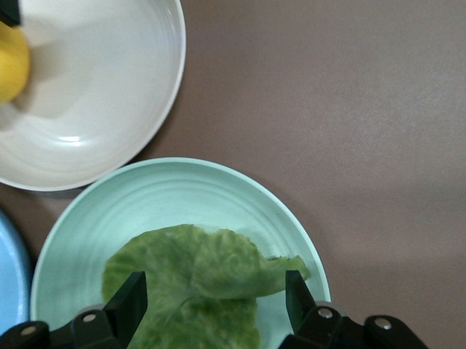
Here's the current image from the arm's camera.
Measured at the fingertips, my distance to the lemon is 20 centimetres.
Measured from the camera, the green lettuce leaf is 18 centimetres away.
